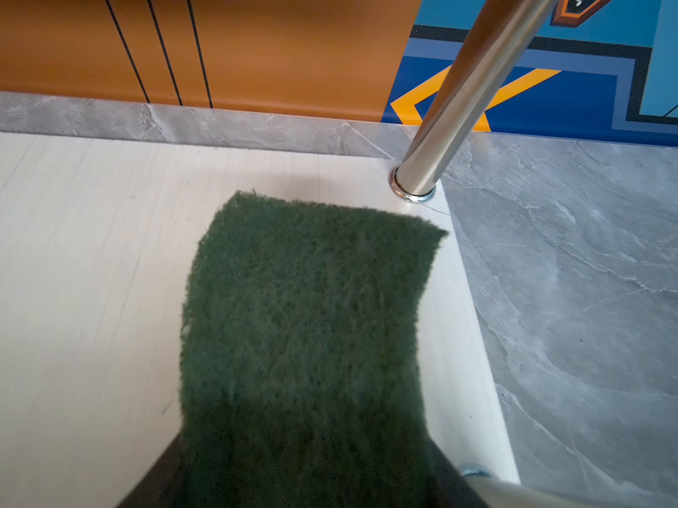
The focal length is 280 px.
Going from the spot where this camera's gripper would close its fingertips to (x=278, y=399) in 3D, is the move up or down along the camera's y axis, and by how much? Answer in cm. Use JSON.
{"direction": "up", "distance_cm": 1.6}

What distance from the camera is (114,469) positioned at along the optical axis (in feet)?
0.333

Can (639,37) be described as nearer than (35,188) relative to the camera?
No

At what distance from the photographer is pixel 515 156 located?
12.98 inches

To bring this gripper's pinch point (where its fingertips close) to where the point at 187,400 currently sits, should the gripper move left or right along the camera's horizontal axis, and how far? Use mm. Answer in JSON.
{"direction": "left", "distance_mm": 24}

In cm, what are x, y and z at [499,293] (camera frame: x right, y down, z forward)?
(12.6, 2.9, 24.9)

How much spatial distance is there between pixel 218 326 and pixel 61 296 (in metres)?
0.115

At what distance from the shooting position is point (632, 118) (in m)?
0.377

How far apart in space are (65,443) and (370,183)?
0.633ft

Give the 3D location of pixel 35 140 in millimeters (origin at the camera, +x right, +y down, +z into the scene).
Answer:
(-195, -68, 157)

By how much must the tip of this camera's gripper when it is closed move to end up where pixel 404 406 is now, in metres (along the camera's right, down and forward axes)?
(0.029, -0.014, -0.020)

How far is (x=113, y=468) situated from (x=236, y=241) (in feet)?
0.334

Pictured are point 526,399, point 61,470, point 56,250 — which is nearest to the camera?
point 61,470

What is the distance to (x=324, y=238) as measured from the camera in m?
0.086

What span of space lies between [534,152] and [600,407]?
0.769ft

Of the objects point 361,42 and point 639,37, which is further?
point 639,37

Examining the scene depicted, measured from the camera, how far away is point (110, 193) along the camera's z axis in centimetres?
15.2

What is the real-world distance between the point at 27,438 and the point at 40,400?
13 millimetres

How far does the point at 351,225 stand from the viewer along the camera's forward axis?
0.290 ft

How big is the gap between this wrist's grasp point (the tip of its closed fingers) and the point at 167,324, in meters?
0.079

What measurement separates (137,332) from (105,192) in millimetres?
86

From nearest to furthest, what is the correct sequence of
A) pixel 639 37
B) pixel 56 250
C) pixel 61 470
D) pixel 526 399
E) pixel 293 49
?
pixel 61 470
pixel 56 250
pixel 526 399
pixel 293 49
pixel 639 37

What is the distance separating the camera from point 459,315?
15.9cm

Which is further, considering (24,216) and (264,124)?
(264,124)

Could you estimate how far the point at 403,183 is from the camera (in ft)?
0.613

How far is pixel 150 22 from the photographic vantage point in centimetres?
24.1

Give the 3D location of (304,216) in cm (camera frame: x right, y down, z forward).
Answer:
(-1.1, -1.1, 8.8)
